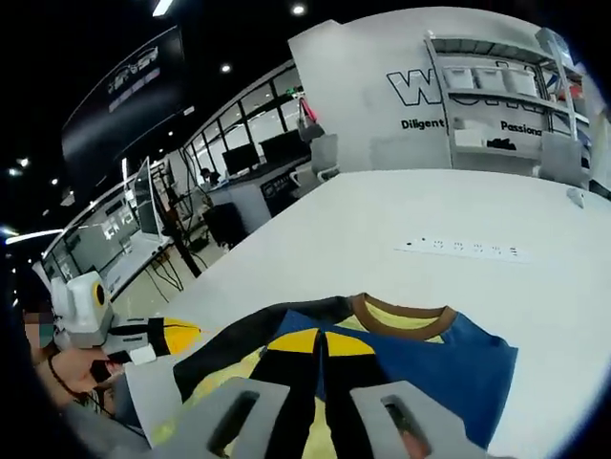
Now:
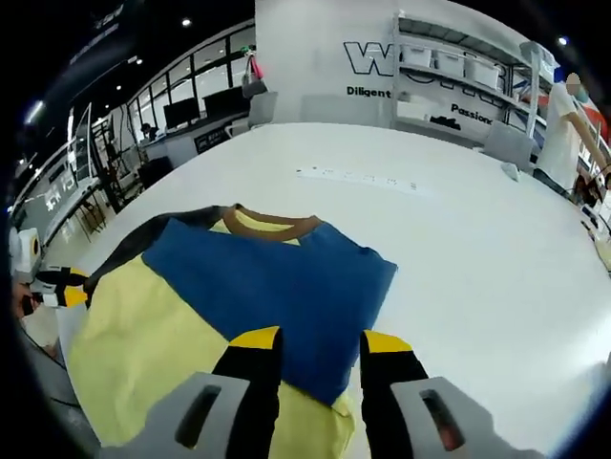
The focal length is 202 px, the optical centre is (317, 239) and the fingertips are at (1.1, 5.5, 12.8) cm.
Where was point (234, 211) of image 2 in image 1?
[364, 304]
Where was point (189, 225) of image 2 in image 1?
[311, 317]
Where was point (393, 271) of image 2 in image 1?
[515, 355]
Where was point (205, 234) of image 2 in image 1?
[338, 332]
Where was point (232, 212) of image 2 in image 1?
[362, 305]
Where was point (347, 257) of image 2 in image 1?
[484, 350]
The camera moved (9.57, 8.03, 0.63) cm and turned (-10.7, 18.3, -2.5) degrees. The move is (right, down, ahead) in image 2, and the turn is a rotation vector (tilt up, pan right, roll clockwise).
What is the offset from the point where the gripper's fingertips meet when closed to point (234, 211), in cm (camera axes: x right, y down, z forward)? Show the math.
Same point in image 1: (364, 304)
Lens distortion: too large to triangulate
Estimated depth ≈ 27.6 cm
Right of the camera ≈ -12.1 cm
Down from the camera ≈ -4.0 cm
Offset = (right, down, depth) - fingertips = (-12.1, -4.0, 27.6) - (1.1, 5.5, 12.8) = (-13.2, -9.5, 14.8) cm
Is that point where the fingertips would close? no
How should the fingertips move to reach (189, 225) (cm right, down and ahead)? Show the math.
Same point in image 1: (311, 317)
Lens distortion: too large to triangulate
Estimated depth ≈ 25.9 cm
Right of the camera ≈ -19.2 cm
Down from the camera ≈ -2.1 cm
Offset = (right, down, depth) - fingertips = (-19.2, -2.1, 25.9) - (1.1, 5.5, 12.8) = (-20.3, -7.6, 13.1) cm
Is that point where the fingertips would close? no
